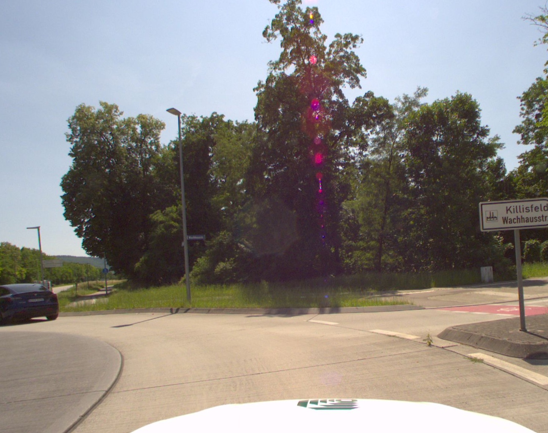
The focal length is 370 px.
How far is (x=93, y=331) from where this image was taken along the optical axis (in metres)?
11.0

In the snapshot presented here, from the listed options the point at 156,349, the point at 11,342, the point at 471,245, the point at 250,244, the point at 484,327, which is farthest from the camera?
the point at 250,244

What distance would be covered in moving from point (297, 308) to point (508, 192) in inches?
1460

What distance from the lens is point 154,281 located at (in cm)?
3984

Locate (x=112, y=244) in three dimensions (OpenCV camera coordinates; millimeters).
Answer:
(-20785, 3854, 51630)

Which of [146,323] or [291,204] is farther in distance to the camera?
[291,204]

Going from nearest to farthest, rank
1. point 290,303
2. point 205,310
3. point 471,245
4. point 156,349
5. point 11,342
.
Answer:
point 156,349
point 11,342
point 290,303
point 205,310
point 471,245

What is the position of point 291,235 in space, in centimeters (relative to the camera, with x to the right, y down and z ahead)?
(128, 131, 2574)

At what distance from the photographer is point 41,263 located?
24050mm

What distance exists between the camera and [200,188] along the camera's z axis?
158ft

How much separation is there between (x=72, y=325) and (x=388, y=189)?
2112cm

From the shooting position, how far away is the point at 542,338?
5076mm

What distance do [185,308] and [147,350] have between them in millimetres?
8396

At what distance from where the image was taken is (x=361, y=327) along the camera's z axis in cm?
843

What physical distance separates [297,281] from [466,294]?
1133cm

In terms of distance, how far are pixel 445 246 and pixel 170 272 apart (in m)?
27.3

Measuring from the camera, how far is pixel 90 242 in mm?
43561

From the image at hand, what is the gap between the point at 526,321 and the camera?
21.4ft

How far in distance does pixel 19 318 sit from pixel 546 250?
3338 centimetres

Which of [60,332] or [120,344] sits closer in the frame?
[120,344]

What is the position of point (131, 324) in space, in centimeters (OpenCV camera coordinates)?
(-451, 346, 1228)

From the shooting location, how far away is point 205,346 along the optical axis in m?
7.46
